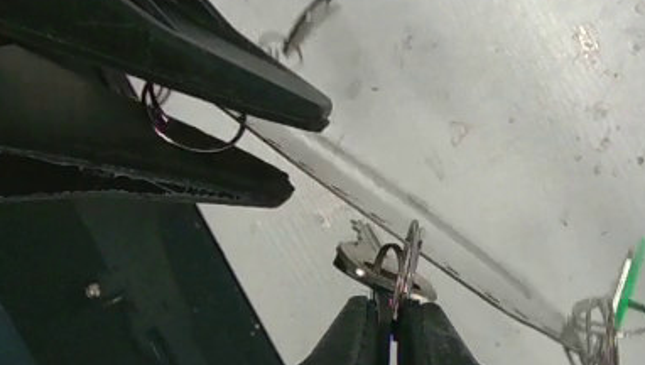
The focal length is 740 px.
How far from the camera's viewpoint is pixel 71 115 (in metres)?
0.145

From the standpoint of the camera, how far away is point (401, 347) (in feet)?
0.369

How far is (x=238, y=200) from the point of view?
0.535 feet

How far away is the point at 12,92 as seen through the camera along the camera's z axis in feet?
0.466

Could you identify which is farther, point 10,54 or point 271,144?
point 271,144

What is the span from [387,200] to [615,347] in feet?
0.476

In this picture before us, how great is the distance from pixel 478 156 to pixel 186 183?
0.829ft

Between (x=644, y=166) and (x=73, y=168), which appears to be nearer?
(x=73, y=168)

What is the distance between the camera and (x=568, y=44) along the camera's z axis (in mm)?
367

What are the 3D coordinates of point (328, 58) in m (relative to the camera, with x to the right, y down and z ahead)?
(0.004, -0.066, 0.395)

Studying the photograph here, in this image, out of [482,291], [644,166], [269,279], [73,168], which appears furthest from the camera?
[269,279]

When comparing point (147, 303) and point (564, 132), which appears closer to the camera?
point (564, 132)

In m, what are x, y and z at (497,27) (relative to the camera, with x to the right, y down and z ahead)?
(0.091, -0.080, 0.374)

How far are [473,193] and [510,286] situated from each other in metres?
0.054

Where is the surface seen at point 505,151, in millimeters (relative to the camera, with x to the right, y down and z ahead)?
(97, -16, 378)

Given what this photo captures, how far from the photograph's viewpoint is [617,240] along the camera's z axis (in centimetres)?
36.8

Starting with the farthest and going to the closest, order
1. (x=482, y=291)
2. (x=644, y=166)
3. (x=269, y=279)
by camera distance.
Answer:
(x=269, y=279)
(x=482, y=291)
(x=644, y=166)

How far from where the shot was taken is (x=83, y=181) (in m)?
0.147

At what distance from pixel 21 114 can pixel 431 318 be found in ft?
0.266

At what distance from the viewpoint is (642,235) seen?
365 mm

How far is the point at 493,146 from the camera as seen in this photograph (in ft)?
1.244

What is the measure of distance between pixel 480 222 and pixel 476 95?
0.219 ft
